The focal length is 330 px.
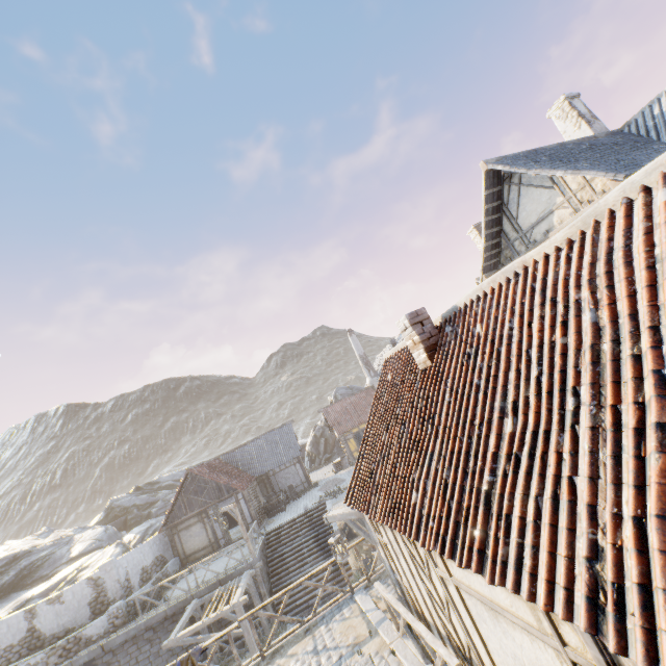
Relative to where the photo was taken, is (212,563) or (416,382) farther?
(212,563)

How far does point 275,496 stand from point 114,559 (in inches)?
442

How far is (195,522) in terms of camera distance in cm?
2339

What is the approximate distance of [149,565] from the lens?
2080 cm

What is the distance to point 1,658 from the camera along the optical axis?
55.6 ft

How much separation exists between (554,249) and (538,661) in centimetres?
480

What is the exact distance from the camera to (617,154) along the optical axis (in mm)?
10086

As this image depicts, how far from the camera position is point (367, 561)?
1714 centimetres

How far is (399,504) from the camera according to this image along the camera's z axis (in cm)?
588

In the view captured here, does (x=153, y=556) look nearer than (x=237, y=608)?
No

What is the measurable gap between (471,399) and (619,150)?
11.1m

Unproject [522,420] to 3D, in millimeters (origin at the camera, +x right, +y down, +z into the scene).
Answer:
(2213, 1025, 3881)

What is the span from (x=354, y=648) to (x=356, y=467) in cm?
406

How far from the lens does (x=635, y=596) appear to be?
90.1 inches

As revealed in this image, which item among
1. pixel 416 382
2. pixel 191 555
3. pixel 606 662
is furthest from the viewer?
pixel 191 555

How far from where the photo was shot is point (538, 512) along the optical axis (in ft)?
10.6

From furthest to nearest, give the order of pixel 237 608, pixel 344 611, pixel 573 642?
pixel 237 608 > pixel 344 611 > pixel 573 642

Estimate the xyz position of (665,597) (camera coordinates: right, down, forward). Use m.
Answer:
(2.12, 1.69, 2.12)

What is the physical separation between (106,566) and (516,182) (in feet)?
87.1

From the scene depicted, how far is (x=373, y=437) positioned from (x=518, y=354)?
4.91 m

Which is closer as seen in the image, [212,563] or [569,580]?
[569,580]

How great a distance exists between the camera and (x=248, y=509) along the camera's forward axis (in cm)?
2388

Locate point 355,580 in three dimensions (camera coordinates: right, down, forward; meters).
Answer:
(1.16, 12.79, 17.23)
